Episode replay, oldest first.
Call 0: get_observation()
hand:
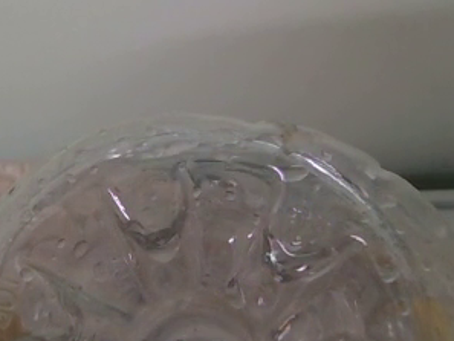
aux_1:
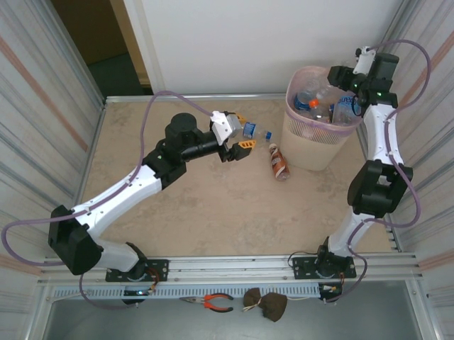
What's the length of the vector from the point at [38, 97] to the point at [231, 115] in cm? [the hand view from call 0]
17.0 centimeters.

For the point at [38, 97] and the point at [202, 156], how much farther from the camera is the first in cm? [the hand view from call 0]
43.7 centimeters.

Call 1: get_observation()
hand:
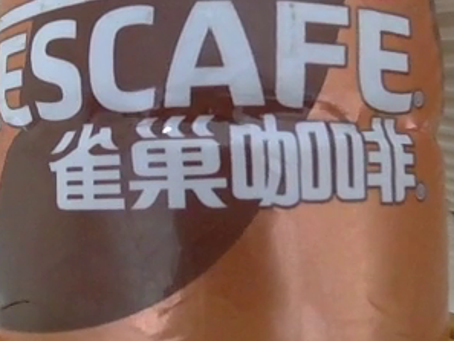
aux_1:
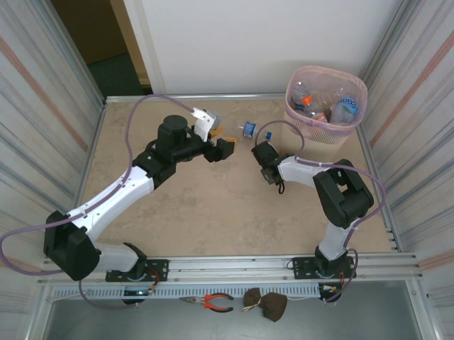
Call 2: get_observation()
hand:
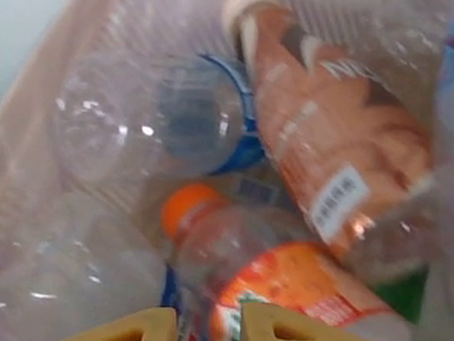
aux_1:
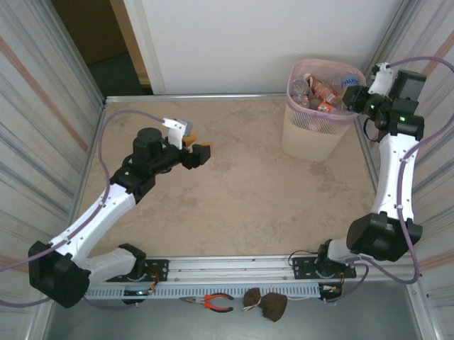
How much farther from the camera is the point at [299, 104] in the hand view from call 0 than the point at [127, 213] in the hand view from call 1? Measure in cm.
42.4 centimeters.

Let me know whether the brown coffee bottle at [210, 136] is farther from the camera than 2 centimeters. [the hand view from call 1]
Yes.

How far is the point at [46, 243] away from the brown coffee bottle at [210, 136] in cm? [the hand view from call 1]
2.0 centimeters.

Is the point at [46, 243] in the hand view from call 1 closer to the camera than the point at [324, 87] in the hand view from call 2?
Yes.

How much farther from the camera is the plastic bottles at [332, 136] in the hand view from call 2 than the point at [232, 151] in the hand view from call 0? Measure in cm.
13.9 centimeters.

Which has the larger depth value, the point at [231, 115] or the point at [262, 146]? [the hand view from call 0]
The point at [231, 115].

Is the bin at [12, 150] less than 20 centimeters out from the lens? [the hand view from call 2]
No.

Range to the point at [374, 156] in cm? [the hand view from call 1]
6.1 centimeters.

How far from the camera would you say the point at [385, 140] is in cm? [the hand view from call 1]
6.2 centimeters.

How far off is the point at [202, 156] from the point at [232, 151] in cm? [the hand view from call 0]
0.4 centimeters.

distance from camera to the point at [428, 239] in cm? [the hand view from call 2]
21.7 centimeters.

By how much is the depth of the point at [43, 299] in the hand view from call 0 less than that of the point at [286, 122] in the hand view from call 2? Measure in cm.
16.6 centimeters.

